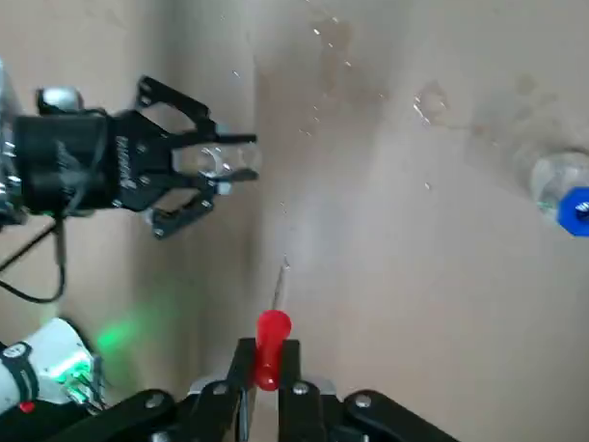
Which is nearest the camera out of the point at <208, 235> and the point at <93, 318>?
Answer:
The point at <208, 235>
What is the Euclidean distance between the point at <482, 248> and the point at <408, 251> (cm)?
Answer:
About 8 cm
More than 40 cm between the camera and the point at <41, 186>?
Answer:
No
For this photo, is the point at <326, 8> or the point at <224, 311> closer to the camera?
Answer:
The point at <326, 8>
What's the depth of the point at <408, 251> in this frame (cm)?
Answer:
About 44 cm
